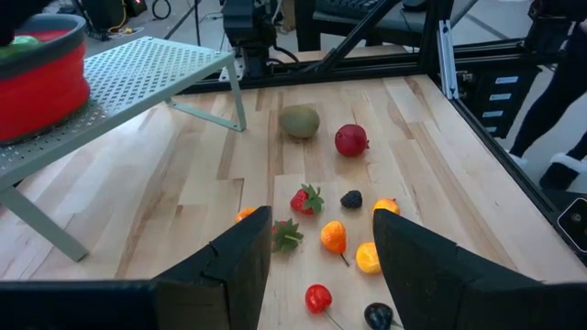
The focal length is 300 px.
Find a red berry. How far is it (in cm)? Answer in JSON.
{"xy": [319, 296], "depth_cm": 27.3}
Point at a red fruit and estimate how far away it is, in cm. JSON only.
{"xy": [351, 140], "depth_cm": 42.3}
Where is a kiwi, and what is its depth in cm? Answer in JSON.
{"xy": [300, 119], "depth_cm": 46.7}
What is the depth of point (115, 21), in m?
3.719
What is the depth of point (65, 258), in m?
0.350
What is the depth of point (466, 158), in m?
0.426
